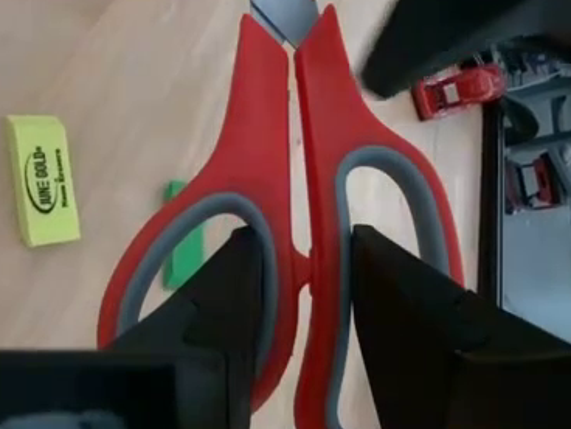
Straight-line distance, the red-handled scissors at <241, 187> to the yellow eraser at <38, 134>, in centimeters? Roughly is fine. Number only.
12
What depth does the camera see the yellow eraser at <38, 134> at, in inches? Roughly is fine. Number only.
7
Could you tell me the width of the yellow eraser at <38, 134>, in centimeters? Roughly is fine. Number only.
2
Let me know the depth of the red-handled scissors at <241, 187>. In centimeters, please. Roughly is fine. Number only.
10
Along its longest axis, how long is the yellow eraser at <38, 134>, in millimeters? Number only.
47
